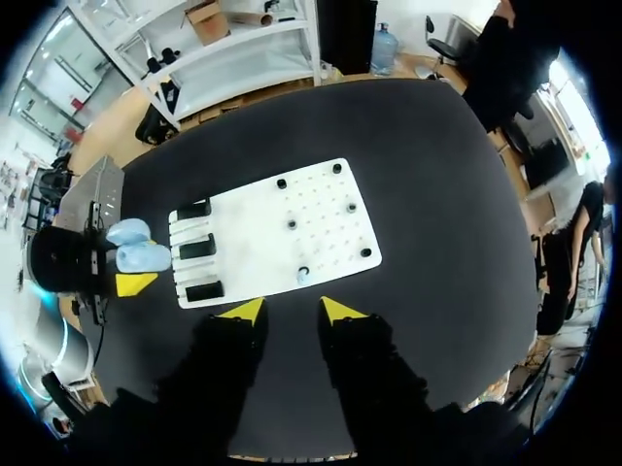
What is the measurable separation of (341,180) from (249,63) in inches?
62.28

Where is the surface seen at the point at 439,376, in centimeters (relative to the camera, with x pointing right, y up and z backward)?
(21.7, -23.1, -19.4)

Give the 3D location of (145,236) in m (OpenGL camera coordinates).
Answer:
(-0.116, -0.008, -0.123)

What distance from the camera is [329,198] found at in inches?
10.80

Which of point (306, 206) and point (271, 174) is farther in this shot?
point (271, 174)

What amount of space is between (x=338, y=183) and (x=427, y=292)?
0.198m

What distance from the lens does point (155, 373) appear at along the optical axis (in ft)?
0.773

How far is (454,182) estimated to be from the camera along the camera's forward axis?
0.867 feet

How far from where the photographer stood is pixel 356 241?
10.13 inches

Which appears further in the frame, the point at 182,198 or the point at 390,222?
the point at 182,198

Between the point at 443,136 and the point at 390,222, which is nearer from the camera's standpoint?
the point at 390,222

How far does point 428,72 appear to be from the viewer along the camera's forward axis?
1.138 meters

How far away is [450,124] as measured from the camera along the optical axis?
0.956 ft

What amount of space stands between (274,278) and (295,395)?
0.589 feet

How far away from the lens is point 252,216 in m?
0.280

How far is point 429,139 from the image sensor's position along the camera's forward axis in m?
0.287

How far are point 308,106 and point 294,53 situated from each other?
1396mm

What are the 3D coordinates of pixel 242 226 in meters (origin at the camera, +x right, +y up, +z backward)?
(-0.078, 0.000, -0.278)

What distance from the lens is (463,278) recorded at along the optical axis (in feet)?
0.749

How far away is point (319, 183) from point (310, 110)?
0.152 metres

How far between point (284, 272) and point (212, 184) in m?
0.181
